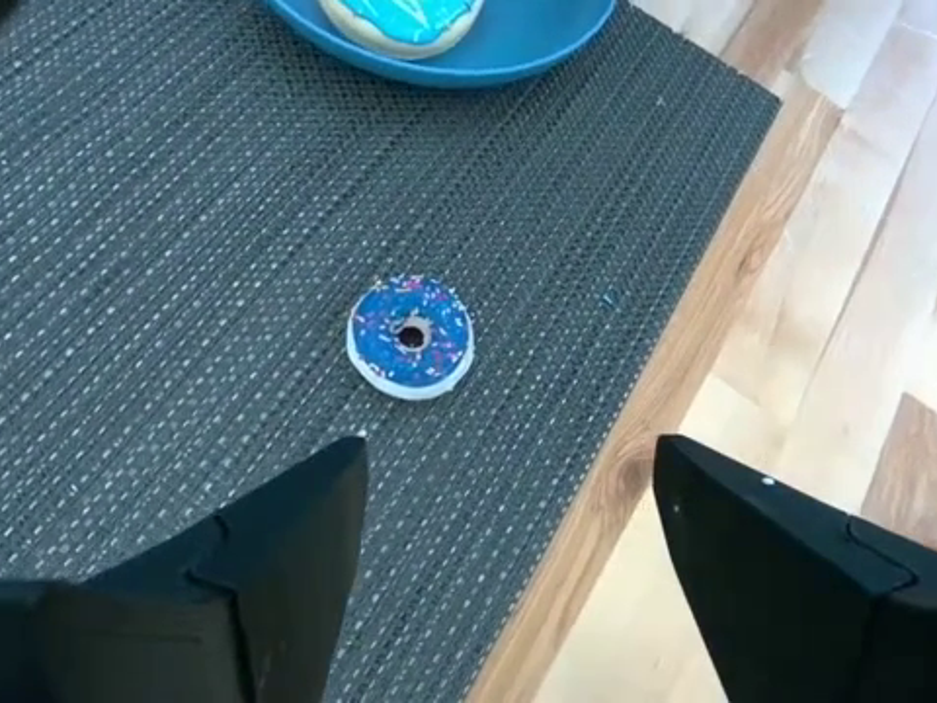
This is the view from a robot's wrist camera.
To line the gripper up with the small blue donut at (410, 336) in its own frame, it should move 3 centimeters left and 2 centimeters down.
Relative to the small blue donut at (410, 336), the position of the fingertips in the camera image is lower.
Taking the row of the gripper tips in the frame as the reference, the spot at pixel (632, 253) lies above it.
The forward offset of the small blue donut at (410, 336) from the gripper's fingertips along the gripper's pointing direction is 14 centimeters.
